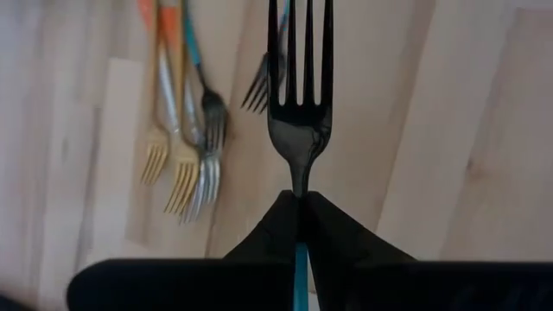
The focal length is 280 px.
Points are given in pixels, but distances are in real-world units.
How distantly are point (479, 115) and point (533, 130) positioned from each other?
0.104 ft

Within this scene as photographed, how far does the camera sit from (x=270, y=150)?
22.7 cm

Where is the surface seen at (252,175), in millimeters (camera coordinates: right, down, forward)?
(-21, 15, 233)

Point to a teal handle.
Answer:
(301, 278)

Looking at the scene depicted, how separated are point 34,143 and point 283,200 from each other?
0.337m

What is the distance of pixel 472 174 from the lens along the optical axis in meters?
0.189

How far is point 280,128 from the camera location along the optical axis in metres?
0.104

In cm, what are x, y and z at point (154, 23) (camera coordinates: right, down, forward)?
(-10.8, -11.7, 24.2)

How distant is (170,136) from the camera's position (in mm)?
252

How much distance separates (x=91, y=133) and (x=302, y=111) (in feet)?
0.857

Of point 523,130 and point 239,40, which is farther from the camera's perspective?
point 239,40

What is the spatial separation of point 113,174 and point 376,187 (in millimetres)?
244

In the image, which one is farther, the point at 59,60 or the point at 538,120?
the point at 59,60

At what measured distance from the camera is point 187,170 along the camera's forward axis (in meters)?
0.246

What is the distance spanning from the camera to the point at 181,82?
24.1 cm

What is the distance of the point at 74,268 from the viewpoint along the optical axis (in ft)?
0.980

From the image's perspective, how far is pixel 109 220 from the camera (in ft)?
0.918

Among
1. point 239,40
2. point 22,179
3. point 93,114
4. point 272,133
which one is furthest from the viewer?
point 22,179
